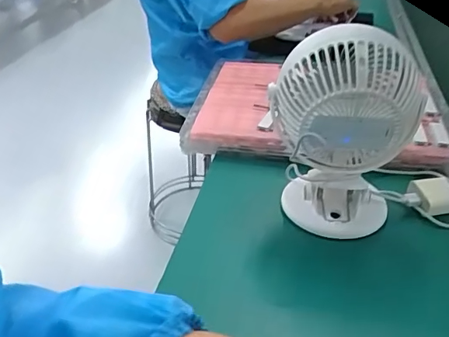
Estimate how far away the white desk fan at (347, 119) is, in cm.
50.5
